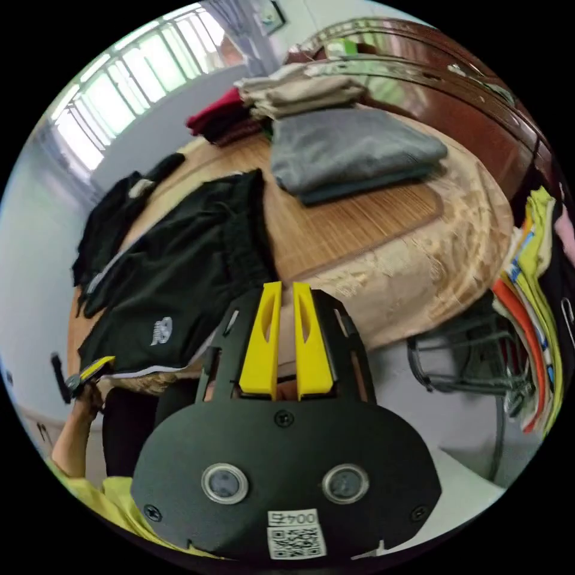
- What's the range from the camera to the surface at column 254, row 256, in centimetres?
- Depth: 19.6 cm.
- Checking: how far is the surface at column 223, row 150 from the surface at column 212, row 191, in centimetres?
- I'd say 44.6 cm.
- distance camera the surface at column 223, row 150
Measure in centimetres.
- I'd say 52.2 cm.
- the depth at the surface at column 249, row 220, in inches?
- That's 9.1 in.
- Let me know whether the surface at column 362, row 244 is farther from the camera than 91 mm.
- yes
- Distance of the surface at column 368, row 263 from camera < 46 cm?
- yes
